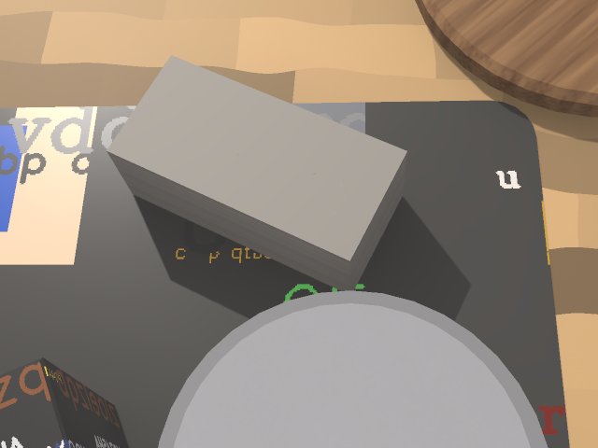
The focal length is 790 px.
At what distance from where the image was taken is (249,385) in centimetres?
15.0

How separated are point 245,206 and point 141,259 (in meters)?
0.053

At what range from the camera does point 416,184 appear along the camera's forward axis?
287 millimetres

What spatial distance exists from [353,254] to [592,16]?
0.137m

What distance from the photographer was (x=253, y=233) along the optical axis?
26.4 cm

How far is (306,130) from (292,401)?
5.09 inches

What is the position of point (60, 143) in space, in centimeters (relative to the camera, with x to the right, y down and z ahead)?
(-9.2, -3.1, 30.5)

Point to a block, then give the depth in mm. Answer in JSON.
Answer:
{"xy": [261, 172], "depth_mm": 256}

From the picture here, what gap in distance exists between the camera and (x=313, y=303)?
6.19 inches

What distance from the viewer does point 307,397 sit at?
0.488ft

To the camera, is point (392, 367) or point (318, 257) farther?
point (318, 257)

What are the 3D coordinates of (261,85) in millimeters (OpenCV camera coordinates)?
(-15, -54, 309)

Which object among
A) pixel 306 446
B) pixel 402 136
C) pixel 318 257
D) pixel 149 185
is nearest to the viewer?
pixel 306 446

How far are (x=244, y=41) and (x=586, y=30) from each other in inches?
5.14

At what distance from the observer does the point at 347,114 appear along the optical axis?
301 millimetres

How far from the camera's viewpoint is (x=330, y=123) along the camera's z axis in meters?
0.261

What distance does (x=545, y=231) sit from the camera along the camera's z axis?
276 mm
